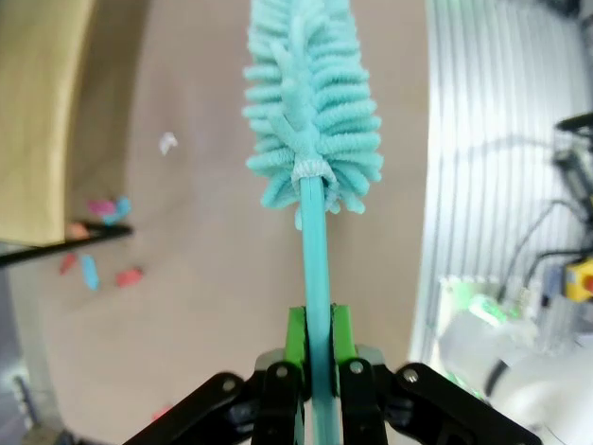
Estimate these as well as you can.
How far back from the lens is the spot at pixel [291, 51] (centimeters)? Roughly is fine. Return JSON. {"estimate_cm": 15}
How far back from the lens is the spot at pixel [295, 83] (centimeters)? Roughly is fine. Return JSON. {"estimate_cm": 14}
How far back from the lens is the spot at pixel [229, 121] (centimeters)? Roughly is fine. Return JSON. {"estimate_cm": 43}
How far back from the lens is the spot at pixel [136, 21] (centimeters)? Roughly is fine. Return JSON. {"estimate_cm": 42}
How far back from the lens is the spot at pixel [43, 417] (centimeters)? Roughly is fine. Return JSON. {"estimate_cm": 145}
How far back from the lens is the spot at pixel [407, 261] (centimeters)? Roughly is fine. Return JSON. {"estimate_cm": 44}
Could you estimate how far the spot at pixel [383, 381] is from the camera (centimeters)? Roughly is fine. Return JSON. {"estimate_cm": 10}
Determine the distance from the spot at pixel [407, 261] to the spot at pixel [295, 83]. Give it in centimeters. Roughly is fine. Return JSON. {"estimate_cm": 35}
